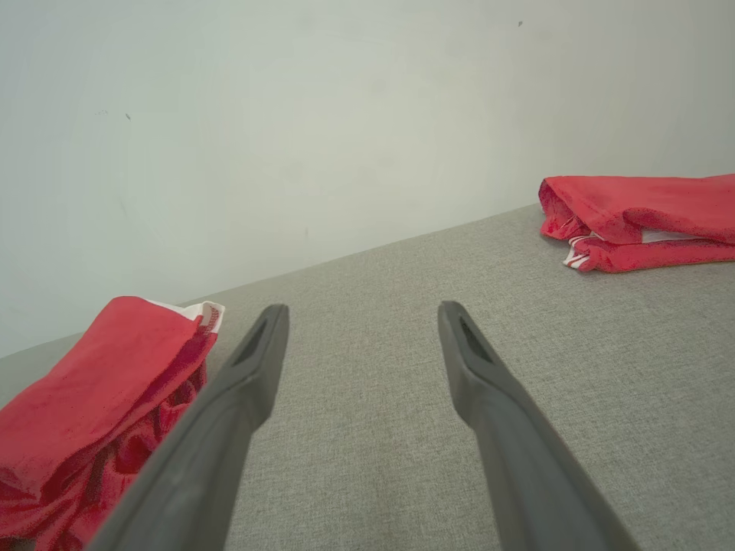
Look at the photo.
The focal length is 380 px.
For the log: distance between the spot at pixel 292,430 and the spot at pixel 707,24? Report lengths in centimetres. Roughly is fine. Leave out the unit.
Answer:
73
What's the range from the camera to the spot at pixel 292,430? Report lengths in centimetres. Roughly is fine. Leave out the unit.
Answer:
23
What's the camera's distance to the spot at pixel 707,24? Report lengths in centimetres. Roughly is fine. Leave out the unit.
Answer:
50
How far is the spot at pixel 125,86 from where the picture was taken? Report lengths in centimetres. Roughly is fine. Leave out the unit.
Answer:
55
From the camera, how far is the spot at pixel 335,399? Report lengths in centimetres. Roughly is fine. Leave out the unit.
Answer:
24
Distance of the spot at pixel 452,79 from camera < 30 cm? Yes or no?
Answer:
No.
